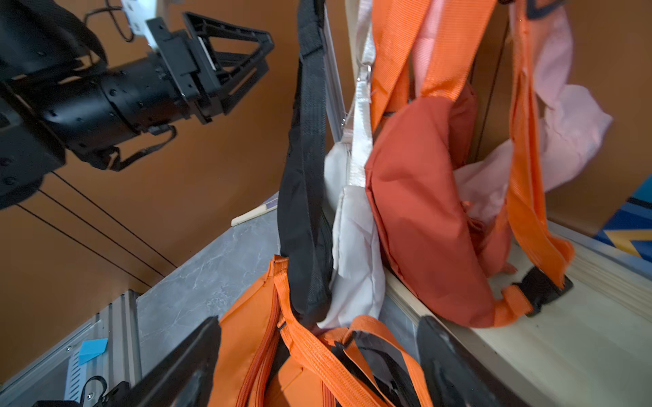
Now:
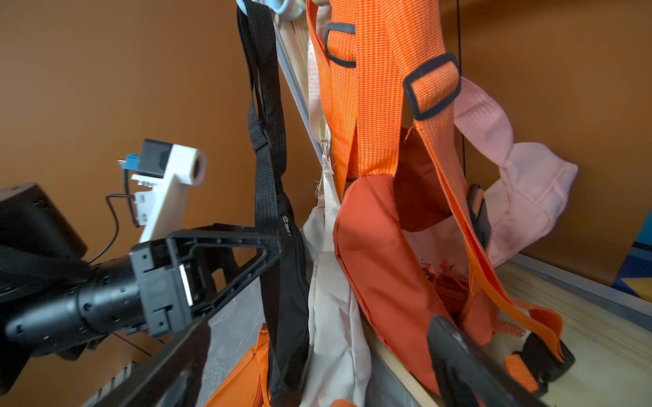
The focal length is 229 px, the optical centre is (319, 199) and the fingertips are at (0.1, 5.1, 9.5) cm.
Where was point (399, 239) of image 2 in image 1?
[447, 168]
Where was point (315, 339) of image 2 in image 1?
[340, 264]
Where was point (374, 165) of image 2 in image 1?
[439, 84]
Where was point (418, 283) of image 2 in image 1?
[455, 213]
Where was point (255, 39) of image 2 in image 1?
out of view
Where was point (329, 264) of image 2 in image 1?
[356, 196]
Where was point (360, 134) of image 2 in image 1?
[436, 44]
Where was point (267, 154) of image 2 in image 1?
[319, 60]
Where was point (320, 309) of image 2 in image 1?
[346, 237]
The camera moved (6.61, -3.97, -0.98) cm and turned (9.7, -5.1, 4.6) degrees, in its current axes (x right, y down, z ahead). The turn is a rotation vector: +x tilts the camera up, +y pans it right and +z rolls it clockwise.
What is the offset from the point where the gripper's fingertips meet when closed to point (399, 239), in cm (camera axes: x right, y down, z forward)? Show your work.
Same point in image 1: (447, 168)
Lens distortion: small
Without the rotation = (447, 168) rotated by (-9.7, 5.1, -4.6) degrees = (472, 195)
Parallax in x = 472 − 399 = 73 px
Pixels from centre = 472 − 319 = 153 px
Depth = (focal length × move right − pixels from centre × move ahead) ÷ parallax = (229 × 6.61 − 153 × (-0.98)) ÷ 73 = (1513.69 − (-149.94)) ÷ 73 = 1663.63 ÷ 73 = 22.8 cm
Right of the camera ≈ 8.0 cm
Down from the camera ≈ 3.7 cm
Offset = (right, down, depth) − fingertips = (8.0, 3.7, 22.8) − (0.1, 5.1, 9.5) = (7.9, -1.4, 13.3) cm
If I closed now, would that point be between the fingertips? no
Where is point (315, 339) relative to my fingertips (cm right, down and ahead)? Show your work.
Same point in image 1: (340, 264)
Lens distortion: small
Without the rotation = (340, 264) rotated by (-9.7, 5.1, -4.6) degrees = (370, 307)
Parallax in x = 370 − 315 = 55 px
Pixels from centre = 370 − 319 = 51 px
Depth = (focal length × move right − pixels from centre × move ahead) ÷ parallax = (229 × 6.61 − 51 × (-0.98)) ÷ 55 = (1513.69 − (-49.98)) ÷ 55 = 1563.67 ÷ 55 = 28.4 cm
Right of the camera ≈ -0.4 cm
Down from the camera ≈ 16.3 cm
Offset = (right, down, depth) − fingertips = (-0.4, 16.3, 28.4) − (0.1, 5.1, 9.5) = (-0.5, 11.2, 18.9) cm
If I closed now, would that point be between the fingertips? no
